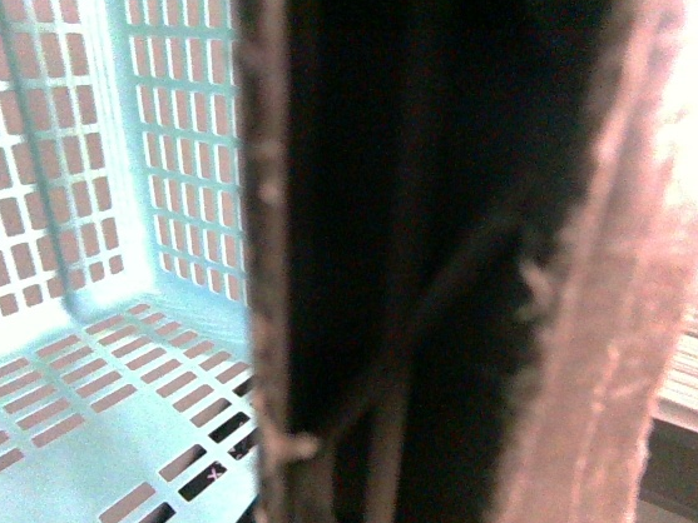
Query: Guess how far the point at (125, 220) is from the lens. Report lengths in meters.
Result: 0.327 meters
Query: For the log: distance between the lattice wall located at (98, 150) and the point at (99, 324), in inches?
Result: 4.3 inches
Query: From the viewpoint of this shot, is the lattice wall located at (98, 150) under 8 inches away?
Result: No
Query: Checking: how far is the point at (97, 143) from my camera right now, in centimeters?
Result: 30.0 centimeters
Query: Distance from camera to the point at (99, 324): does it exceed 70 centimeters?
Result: No
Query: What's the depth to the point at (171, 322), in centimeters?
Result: 32.0 centimeters
